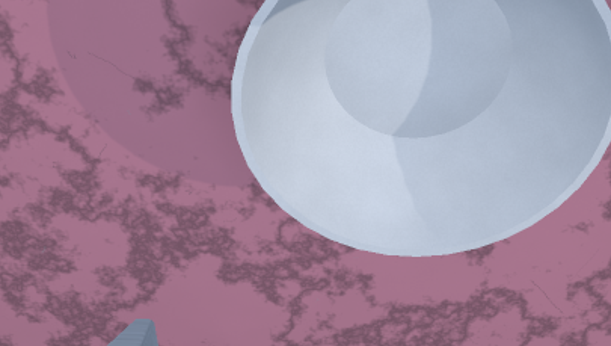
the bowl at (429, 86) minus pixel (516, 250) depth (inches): -2
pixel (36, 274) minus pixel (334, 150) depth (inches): 2
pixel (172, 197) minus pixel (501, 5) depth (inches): 2
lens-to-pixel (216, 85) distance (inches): 11
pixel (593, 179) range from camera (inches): 12
